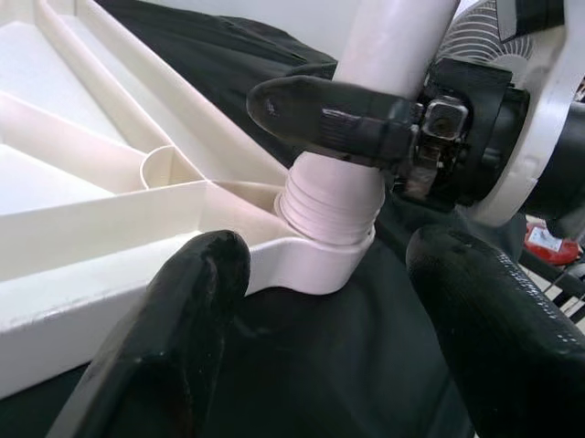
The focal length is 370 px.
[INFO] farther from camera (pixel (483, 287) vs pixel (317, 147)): Pixel (317, 147).
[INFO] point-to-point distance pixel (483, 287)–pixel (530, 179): 7 cm.
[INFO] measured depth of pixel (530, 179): 12 cm.
